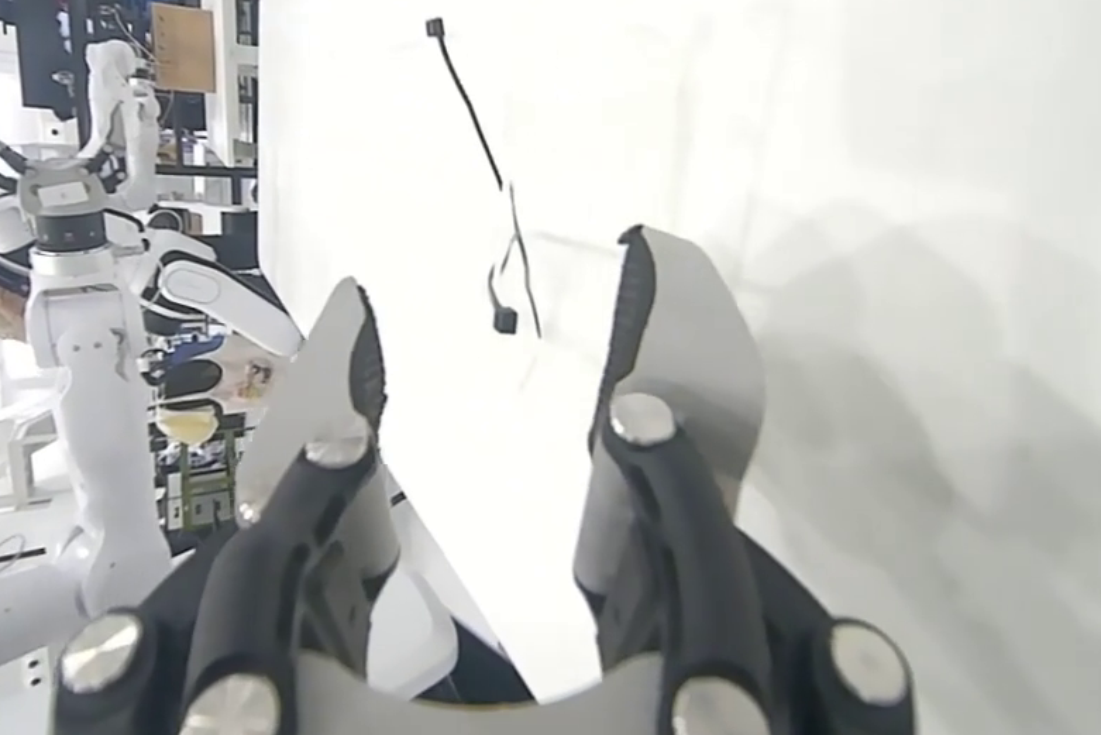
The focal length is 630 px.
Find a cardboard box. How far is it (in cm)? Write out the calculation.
Location: (179, 31)
Opposite edges: (181, 6), (184, 91)
Apparent span = √((184 − 181)² + (91 − 6)²) = 85 px
True span ≈ 23.6 cm
Depth = focal length × true span ÷ apparent span = 630 × 23.6 ÷ 85 = 174.9 cm
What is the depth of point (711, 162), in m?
0.139
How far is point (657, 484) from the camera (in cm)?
7.5
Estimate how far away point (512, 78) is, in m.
0.229
